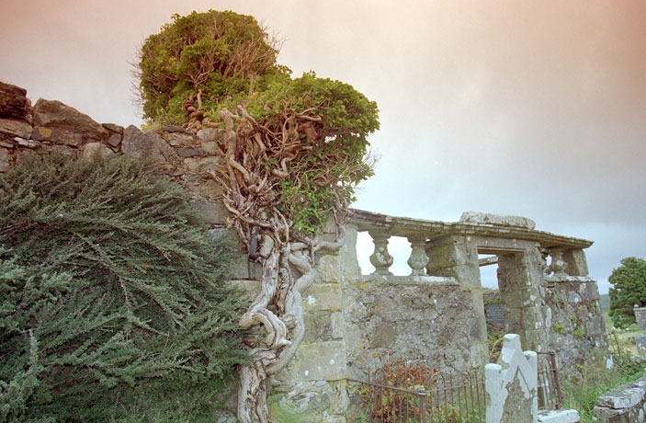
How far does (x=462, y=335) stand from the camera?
5230 millimetres

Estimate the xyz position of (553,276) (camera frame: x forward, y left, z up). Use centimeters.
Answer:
(693, -432, -122)

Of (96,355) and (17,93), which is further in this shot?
(17,93)

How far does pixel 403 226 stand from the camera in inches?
203

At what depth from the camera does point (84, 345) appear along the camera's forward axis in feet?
8.13

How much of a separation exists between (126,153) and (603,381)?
8.41m

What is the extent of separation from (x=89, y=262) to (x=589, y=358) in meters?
8.13

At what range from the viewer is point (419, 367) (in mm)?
4492

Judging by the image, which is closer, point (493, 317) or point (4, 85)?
point (4, 85)

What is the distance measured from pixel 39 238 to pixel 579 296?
847 centimetres

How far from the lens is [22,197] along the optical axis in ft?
8.92

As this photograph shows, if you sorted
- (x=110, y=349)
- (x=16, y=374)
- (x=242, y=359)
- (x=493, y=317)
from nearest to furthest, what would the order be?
(x=16, y=374), (x=110, y=349), (x=242, y=359), (x=493, y=317)

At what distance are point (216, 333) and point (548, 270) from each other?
695cm

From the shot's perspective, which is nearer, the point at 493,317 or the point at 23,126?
the point at 23,126

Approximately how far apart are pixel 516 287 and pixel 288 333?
469cm

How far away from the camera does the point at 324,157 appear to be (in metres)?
4.26

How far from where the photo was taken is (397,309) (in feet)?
15.8

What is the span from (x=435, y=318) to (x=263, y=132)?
3.35 m

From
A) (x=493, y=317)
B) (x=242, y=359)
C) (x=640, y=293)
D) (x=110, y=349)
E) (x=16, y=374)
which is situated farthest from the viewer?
(x=640, y=293)

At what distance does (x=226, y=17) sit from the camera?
6416 mm

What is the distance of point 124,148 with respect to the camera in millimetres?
3557

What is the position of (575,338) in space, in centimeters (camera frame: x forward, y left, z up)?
(677, -465, -234)

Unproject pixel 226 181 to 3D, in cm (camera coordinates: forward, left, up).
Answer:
(394, 102, 31)
